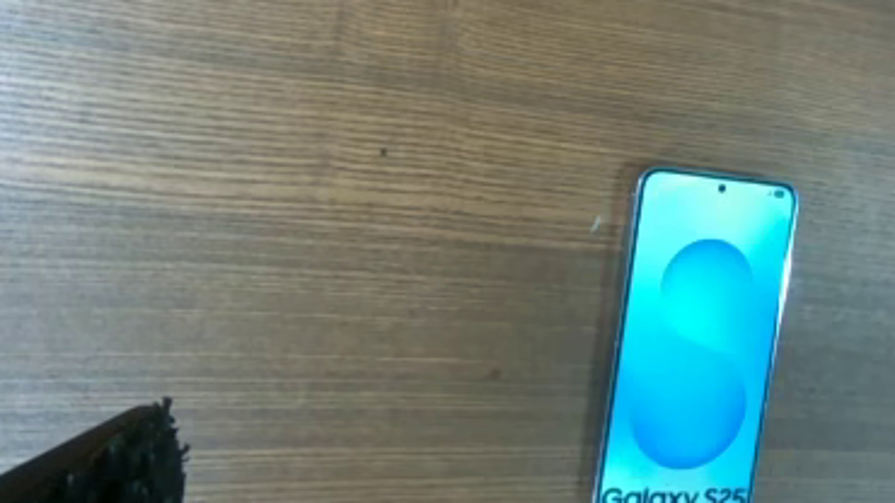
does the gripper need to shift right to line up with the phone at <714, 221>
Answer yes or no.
yes

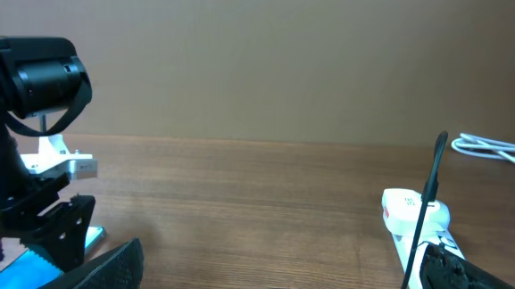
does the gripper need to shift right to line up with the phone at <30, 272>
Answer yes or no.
no

